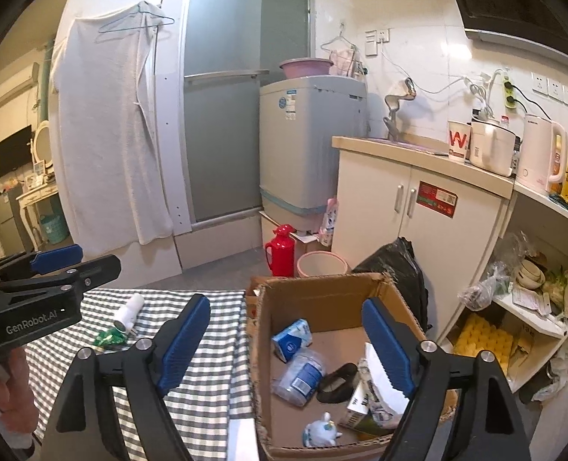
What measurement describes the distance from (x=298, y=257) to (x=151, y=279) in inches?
36.08

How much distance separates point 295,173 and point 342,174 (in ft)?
0.729

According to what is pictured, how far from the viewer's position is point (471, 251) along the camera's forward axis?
54.8 centimetres

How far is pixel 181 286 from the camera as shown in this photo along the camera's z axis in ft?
4.107

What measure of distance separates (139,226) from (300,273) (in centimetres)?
86.2

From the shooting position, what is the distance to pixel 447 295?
64.7cm

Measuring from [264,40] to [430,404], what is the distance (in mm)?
1642

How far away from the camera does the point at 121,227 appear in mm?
1012

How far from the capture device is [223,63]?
1036 millimetres

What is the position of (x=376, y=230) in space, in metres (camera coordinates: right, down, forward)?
(0.373, 0.000, 0.888)

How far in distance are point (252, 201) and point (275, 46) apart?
106.9 cm

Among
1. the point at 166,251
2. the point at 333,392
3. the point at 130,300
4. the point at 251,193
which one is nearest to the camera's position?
the point at 333,392

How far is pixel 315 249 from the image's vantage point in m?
1.204

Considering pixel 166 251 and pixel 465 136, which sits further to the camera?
pixel 166 251

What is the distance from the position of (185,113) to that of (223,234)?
790 mm

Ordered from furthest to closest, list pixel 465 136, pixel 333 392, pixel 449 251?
pixel 449 251 > pixel 465 136 > pixel 333 392

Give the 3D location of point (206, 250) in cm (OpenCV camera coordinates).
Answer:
(-50.2, 12.9, 143.3)

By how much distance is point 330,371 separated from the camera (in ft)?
1.175

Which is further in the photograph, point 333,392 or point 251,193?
point 251,193

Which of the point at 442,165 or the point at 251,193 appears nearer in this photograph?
the point at 442,165

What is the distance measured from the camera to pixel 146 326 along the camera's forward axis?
384 mm

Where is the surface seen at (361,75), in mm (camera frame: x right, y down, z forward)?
(459, -929, 1099)

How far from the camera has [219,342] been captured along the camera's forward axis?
36.8 centimetres
